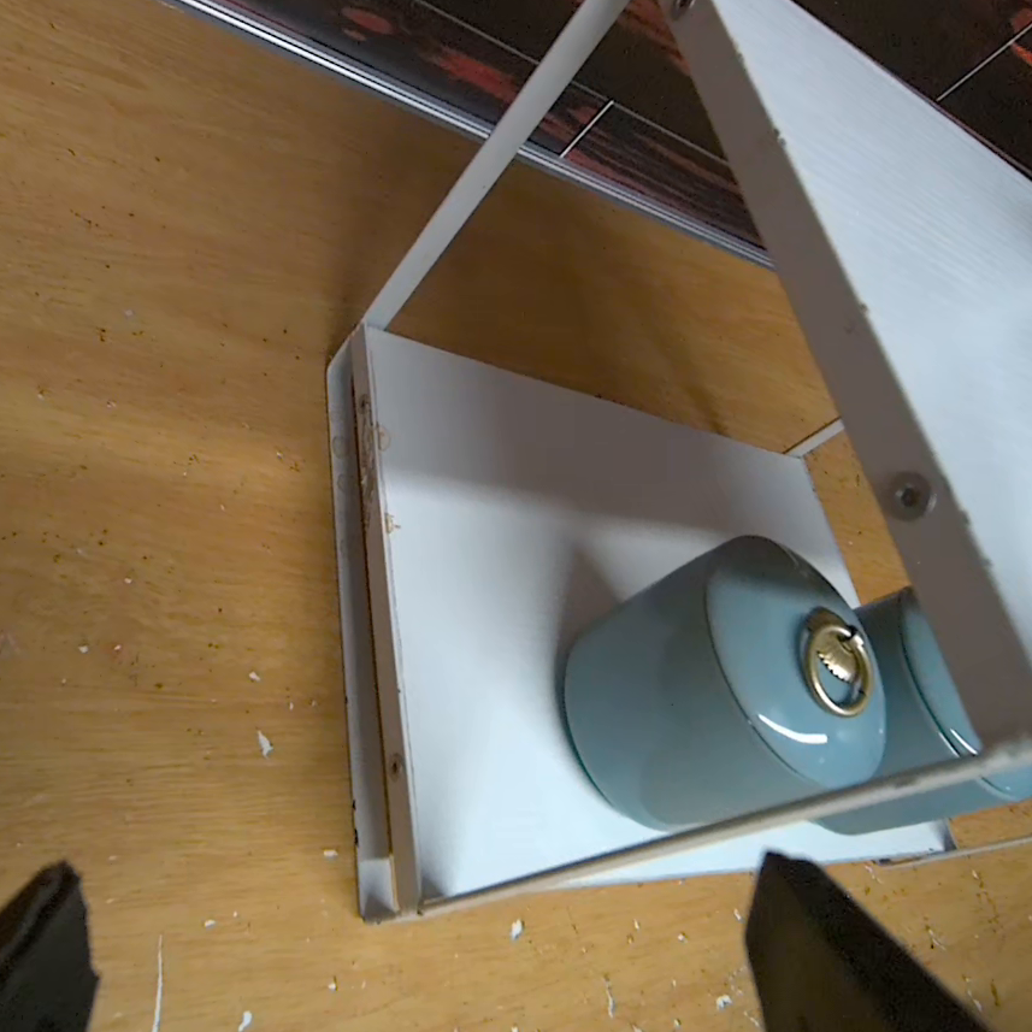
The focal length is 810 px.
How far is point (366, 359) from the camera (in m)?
0.321
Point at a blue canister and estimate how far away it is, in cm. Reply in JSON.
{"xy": [714, 725], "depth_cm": 23.2}
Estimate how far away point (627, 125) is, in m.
0.580
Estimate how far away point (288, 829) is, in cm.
25.4
